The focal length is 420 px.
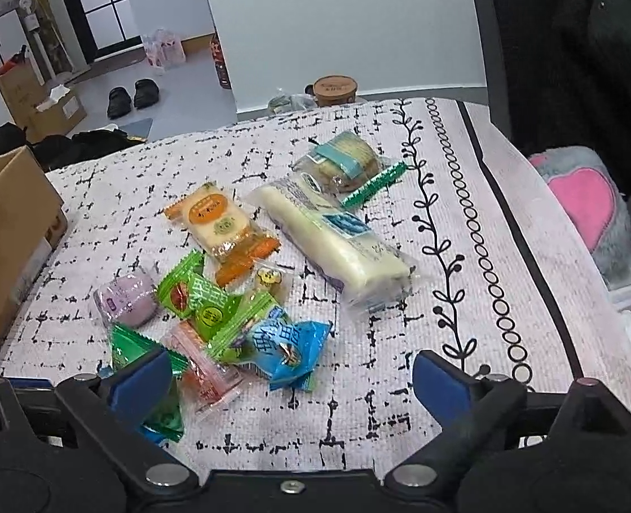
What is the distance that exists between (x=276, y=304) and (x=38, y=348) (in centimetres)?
19.9

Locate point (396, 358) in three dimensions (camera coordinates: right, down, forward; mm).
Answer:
(42, 53, 212)

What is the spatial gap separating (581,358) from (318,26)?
1.28m

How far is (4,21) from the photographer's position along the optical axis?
1903mm

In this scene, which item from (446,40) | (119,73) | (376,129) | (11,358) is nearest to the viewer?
(11,358)

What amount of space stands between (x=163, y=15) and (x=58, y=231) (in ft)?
7.77

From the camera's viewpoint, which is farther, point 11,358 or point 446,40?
point 446,40

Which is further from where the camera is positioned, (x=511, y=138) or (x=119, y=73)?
(x=119, y=73)

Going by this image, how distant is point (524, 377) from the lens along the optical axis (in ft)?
0.59

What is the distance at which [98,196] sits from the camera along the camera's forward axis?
40.2cm

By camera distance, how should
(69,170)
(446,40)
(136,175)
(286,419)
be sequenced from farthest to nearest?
1. (446,40)
2. (69,170)
3. (136,175)
4. (286,419)

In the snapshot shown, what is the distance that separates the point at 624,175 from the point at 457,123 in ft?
0.53

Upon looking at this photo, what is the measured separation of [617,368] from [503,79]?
0.21 meters

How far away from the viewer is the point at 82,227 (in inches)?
14.59

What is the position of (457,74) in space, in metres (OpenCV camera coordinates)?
(0.489, -0.616, 1.285)

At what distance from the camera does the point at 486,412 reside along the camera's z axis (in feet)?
0.25

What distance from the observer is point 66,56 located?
2.56 metres

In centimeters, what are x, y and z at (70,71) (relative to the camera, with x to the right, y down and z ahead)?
(-187.5, -143.2, 262.1)

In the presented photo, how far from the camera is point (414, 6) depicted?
112.6 centimetres

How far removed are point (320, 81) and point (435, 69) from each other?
39.7 centimetres

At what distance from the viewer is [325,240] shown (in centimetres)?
24.7

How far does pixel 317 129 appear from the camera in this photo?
0.39 metres
